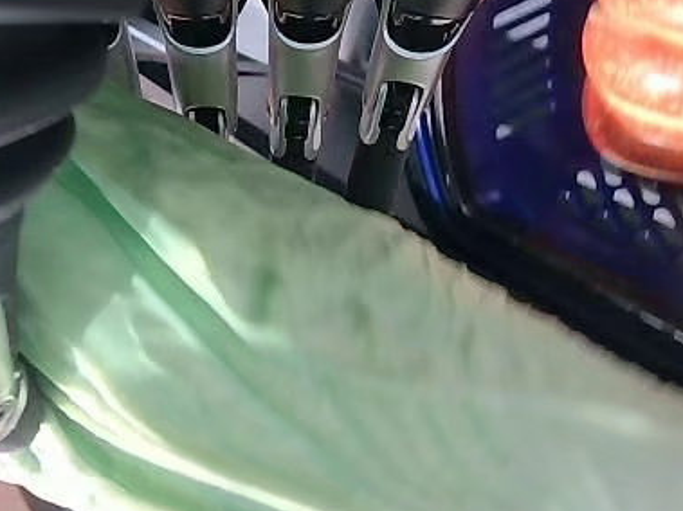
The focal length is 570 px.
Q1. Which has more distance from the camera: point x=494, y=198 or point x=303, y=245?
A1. point x=494, y=198

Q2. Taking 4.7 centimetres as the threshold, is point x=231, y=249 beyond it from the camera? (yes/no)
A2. yes

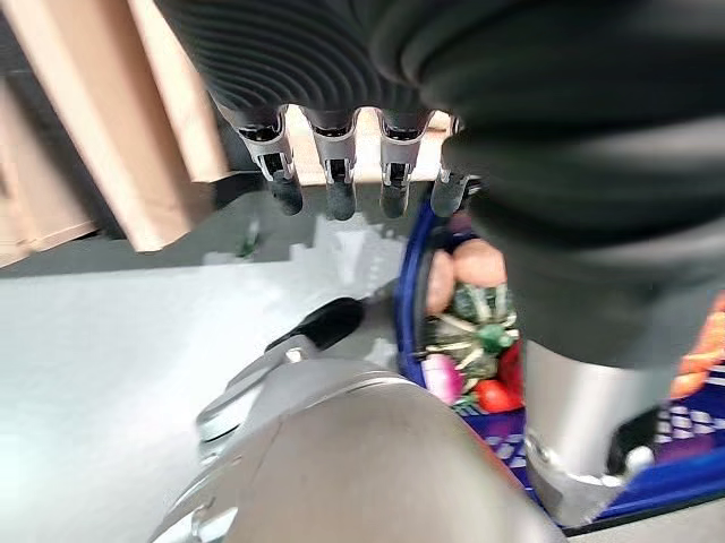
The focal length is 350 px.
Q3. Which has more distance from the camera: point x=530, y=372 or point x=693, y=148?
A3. point x=530, y=372

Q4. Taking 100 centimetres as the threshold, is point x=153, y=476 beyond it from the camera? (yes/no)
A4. no

